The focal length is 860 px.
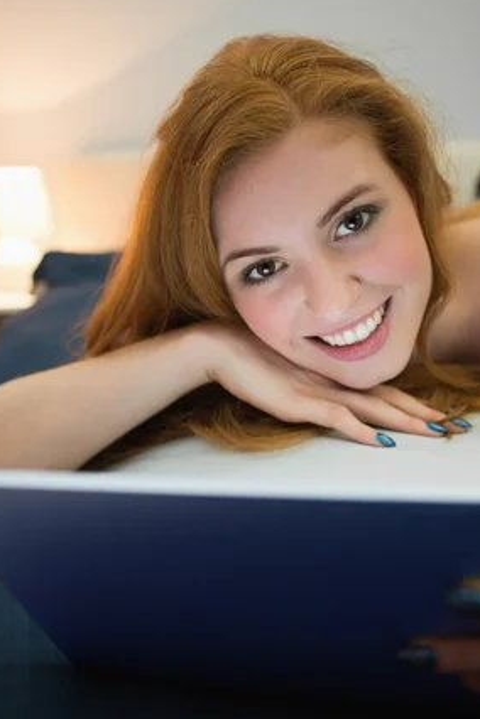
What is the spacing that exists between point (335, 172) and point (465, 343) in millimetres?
375

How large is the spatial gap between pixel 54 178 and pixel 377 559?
8.16 ft

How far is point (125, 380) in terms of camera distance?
3.25ft

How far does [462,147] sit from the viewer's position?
8.20 feet

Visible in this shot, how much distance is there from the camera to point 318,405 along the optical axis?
94cm

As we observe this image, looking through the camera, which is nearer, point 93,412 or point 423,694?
point 423,694

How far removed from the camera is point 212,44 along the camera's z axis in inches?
106

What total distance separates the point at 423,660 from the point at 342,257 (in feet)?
1.45

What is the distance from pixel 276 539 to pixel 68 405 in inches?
21.0

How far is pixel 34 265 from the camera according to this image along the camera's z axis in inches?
100.0

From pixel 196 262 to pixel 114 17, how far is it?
200 cm

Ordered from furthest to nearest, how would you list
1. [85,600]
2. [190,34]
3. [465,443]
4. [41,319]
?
[190,34], [41,319], [465,443], [85,600]

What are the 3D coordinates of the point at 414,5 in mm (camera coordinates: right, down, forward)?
(524, -1057, 2614)

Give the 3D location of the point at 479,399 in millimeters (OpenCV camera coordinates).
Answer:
(284, 47, 1013)

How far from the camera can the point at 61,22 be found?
275 centimetres

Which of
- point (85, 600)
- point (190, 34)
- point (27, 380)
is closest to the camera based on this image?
point (85, 600)

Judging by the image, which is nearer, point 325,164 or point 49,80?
point 325,164

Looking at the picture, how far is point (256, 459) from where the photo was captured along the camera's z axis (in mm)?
880

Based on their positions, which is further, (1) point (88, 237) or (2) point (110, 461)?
(1) point (88, 237)

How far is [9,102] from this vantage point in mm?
2818

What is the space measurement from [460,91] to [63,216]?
1288 mm

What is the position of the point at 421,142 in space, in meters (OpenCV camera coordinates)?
(0.21, -0.25, 1.02)

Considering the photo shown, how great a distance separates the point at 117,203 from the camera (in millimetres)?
2648
